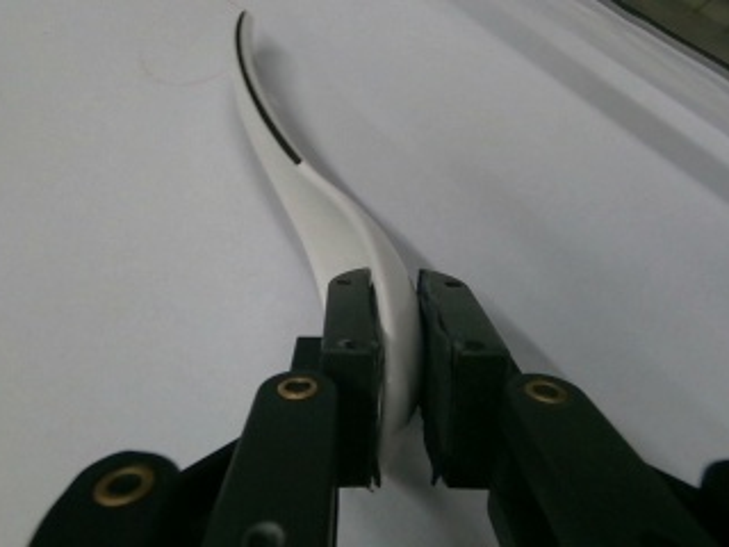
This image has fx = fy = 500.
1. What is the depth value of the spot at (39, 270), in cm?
That's 13.5 cm.
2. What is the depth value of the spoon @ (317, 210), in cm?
That's 11.5 cm.
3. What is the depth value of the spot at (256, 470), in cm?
That's 5.3 cm.
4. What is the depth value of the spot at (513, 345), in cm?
That's 11.3 cm.
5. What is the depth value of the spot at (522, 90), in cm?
That's 14.0 cm.
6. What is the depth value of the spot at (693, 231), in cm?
That's 11.9 cm.
